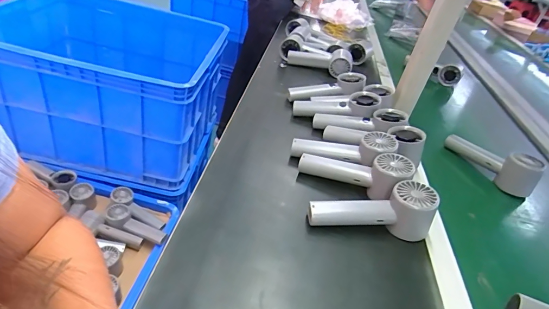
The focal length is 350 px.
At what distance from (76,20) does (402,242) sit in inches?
50.52

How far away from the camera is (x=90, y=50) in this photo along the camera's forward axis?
1.256 metres

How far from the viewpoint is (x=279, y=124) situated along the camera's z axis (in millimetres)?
656

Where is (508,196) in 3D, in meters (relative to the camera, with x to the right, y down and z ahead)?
(0.395, 0.071, 0.597)

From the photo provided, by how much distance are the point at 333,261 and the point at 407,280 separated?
0.271 ft

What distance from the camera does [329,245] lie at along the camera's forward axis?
427 millimetres

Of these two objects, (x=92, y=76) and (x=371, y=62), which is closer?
(x=92, y=76)

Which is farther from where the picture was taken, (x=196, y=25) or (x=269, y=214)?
(x=196, y=25)

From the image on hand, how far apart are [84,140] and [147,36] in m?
0.475

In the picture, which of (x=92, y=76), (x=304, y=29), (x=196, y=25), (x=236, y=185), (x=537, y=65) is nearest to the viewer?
(x=236, y=185)

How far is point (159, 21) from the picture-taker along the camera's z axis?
1.207 meters

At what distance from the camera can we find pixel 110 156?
968 mm

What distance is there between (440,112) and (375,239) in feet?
1.999

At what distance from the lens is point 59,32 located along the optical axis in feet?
4.038

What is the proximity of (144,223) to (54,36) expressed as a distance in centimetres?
81.4

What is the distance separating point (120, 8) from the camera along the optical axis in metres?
1.197

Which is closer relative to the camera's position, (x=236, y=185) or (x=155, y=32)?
(x=236, y=185)

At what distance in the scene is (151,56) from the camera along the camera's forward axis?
49.09 inches

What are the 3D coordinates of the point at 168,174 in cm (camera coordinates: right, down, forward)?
(-29.8, 5.7, 99.2)

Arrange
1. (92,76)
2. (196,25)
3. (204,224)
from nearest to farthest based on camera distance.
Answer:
(204,224)
(92,76)
(196,25)

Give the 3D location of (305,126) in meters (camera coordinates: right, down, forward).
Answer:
(0.058, -0.053, 0.659)

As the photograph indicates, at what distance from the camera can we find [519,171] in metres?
0.585

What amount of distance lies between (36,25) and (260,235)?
4.083 ft
